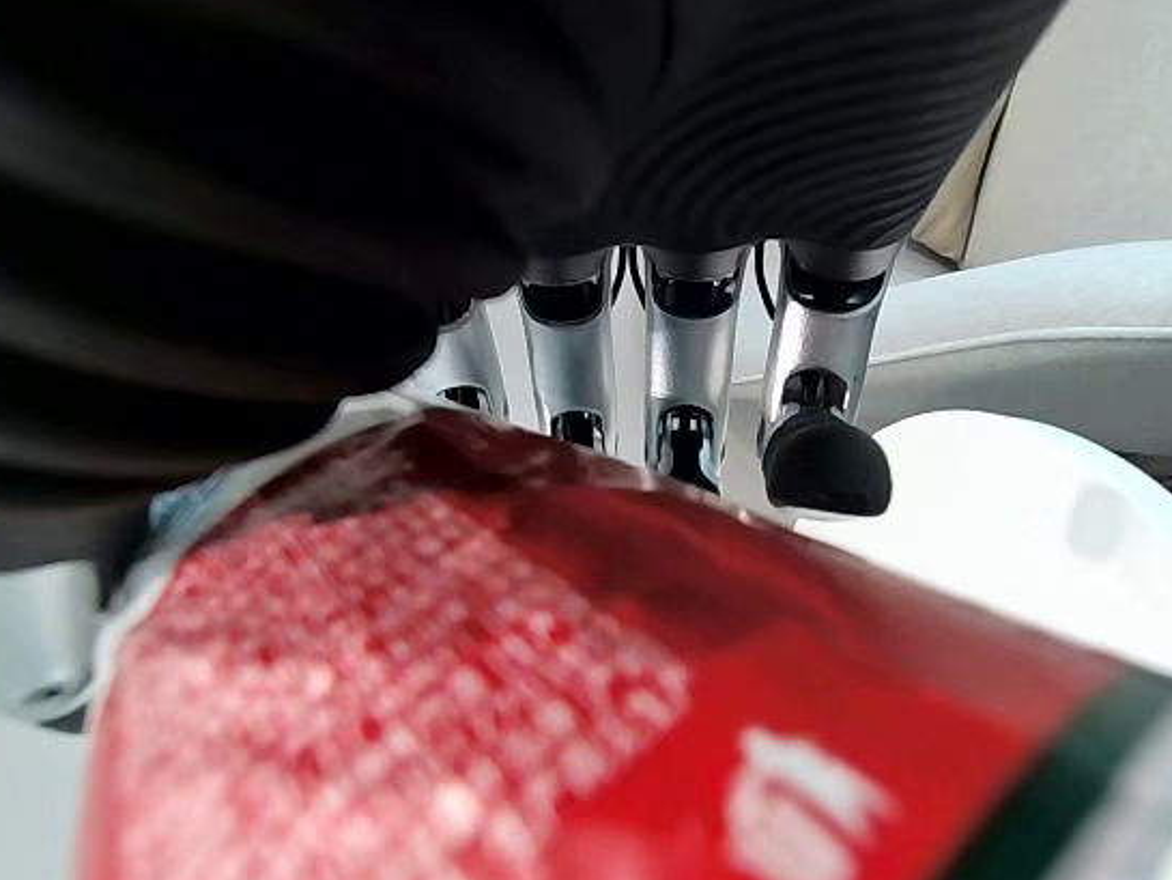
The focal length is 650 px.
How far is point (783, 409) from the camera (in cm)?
14.7
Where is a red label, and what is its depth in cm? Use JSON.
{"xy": [480, 691], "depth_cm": 5.3}
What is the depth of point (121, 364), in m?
0.055
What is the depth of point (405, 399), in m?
0.100
